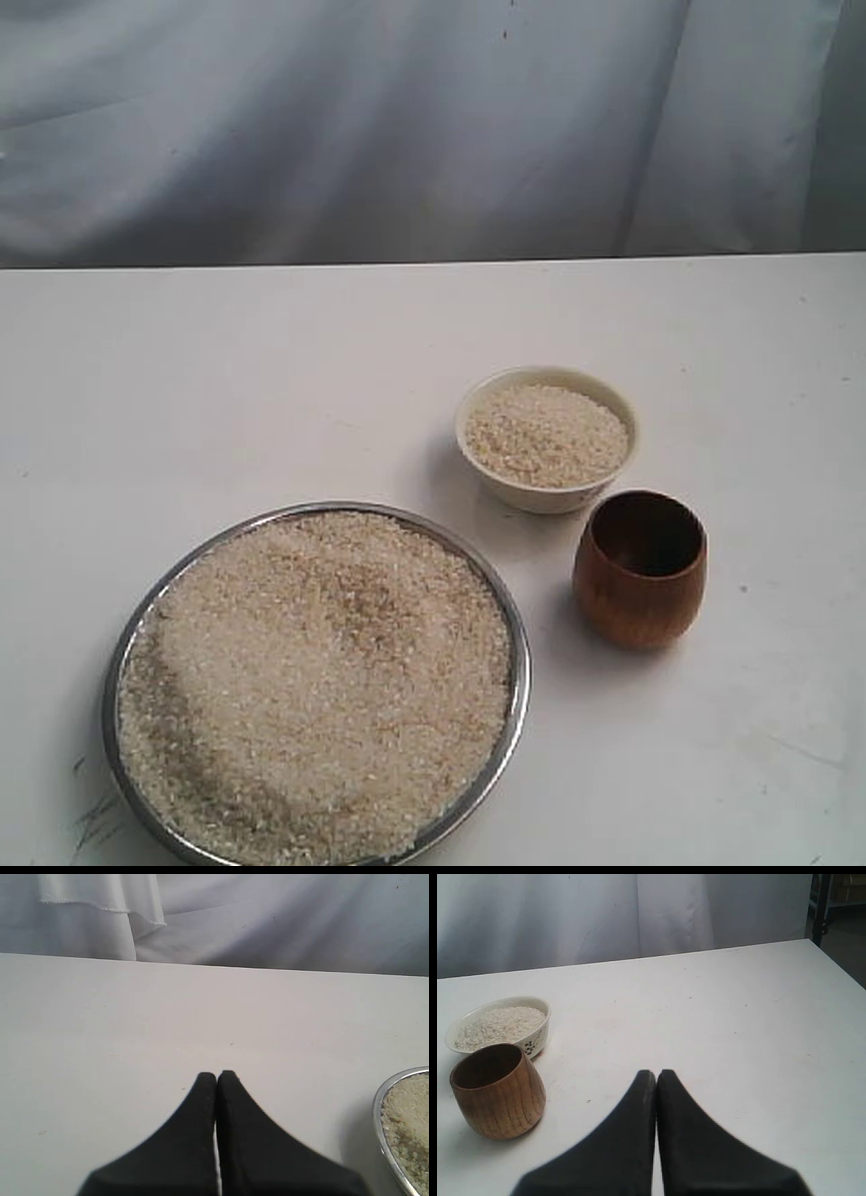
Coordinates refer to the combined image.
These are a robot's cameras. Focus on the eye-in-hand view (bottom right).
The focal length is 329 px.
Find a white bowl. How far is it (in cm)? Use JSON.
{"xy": [538, 1039], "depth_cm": 41.2}
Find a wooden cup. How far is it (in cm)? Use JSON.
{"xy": [497, 1093], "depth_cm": 29.1}
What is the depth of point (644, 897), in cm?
80.1
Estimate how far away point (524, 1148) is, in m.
0.323
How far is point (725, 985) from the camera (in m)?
0.549
